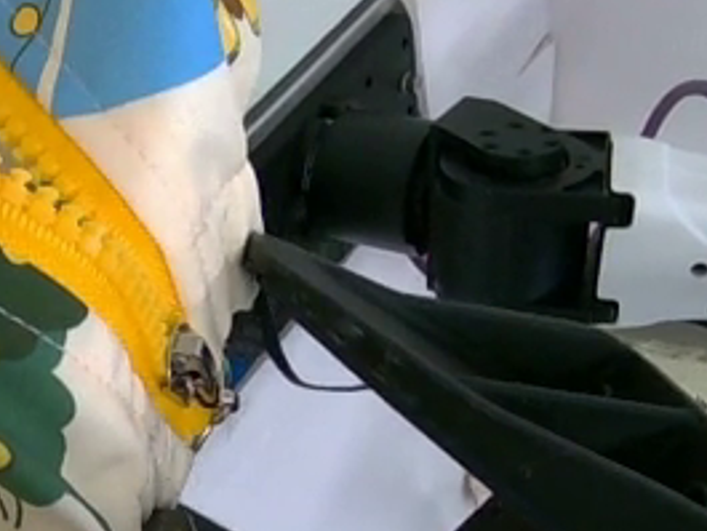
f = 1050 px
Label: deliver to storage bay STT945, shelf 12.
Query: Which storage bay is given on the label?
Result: The label gives storage bay STT945.
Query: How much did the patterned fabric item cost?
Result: I can't tell its price from the photo.
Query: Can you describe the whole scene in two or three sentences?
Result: A white padded fabric item with colourful printed shapes and a yellow zipper fills the left side of the view. A dark, pointed gripper finger reaches in from the lower right and touches the fabric. Behind it are black mechanical parts joined to a white piece, along with some pale flat surfaces.
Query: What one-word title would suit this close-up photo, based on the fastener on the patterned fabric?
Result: Zipper
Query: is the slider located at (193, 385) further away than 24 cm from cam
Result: No.
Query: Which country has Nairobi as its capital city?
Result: Nairobi is the capital of Kenya.
